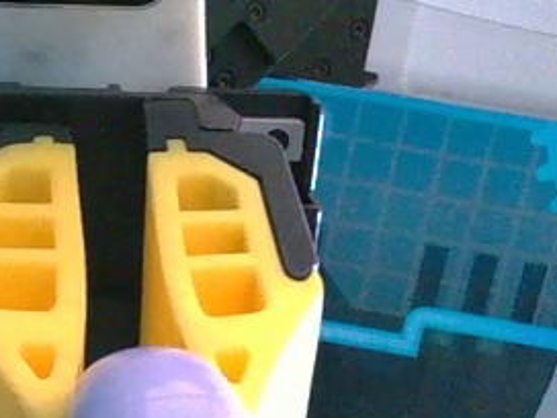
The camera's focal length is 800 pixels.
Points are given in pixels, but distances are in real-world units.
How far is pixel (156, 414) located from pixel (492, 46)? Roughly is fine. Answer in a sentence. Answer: The straight-line distance between pixel (156, 414) and pixel (492, 46) is 24 cm.
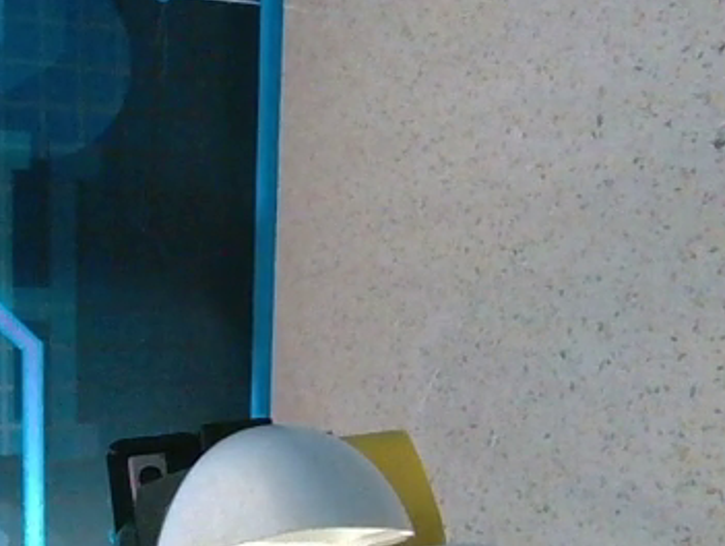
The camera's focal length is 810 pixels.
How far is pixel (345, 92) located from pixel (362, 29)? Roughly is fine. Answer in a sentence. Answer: The straight-line distance between pixel (345, 92) and pixel (362, 29) is 4 cm.
